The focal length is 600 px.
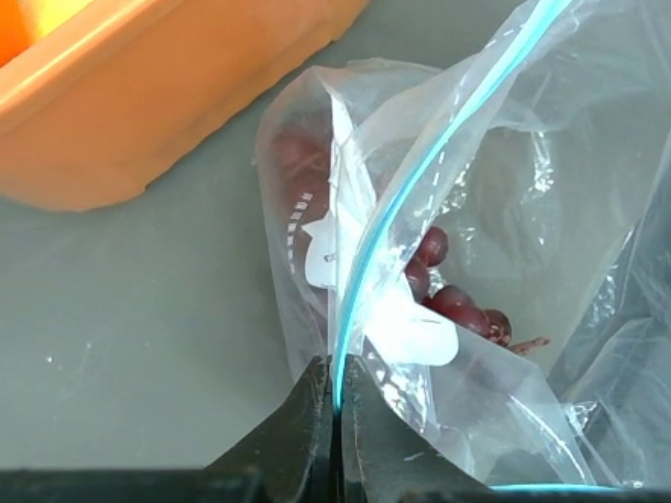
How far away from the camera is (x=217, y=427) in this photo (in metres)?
0.30

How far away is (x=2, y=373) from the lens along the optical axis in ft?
0.98

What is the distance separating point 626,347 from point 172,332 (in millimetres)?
240

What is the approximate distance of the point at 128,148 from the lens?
0.24 metres

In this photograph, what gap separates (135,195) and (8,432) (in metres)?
0.14

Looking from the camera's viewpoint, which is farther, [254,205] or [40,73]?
[254,205]

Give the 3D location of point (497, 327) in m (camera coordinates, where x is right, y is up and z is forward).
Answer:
(0.075, -0.036, 0.274)

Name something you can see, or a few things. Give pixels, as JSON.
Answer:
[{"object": "teal zip strip", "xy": [403, 202]}]

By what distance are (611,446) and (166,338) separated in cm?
23.5

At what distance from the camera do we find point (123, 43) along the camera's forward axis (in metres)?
0.16

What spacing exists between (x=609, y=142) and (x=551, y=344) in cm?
11.6

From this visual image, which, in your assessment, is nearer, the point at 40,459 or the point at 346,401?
the point at 346,401

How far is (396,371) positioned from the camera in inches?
6.80

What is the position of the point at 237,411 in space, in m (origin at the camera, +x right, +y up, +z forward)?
(-0.050, -0.082, 0.300)

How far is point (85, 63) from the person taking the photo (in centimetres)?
15.8

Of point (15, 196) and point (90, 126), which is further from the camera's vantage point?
point (15, 196)

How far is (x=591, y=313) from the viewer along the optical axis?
1.035ft

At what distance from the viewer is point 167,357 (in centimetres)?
30.3
